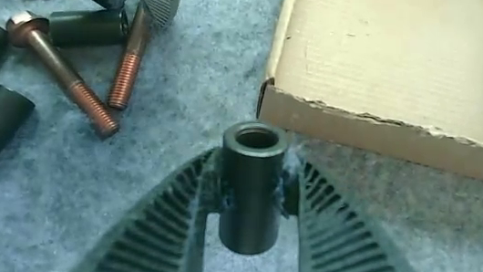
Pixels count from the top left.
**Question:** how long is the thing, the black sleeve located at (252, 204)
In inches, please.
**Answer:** Roughly 1.5 in at its longest.

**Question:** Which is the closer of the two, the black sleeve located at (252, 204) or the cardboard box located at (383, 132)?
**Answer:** The black sleeve is closer.

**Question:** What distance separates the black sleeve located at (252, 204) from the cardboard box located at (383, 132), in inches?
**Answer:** Roughly 3.2 in.

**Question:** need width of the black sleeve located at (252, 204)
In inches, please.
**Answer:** Just about 0.7 in.

